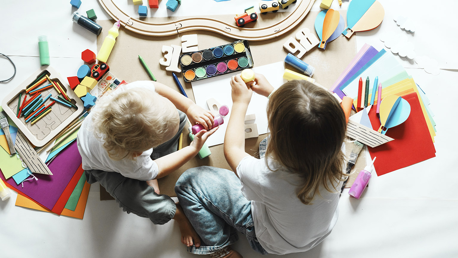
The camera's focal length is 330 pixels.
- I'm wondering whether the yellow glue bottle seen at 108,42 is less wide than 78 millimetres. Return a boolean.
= true
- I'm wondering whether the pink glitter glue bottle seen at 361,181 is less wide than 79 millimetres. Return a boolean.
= true
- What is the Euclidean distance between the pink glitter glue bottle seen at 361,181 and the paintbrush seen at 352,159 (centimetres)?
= 5.9
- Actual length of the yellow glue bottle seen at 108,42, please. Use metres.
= 0.124
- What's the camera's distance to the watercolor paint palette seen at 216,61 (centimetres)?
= 90.9
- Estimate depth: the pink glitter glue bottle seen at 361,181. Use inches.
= 34.0
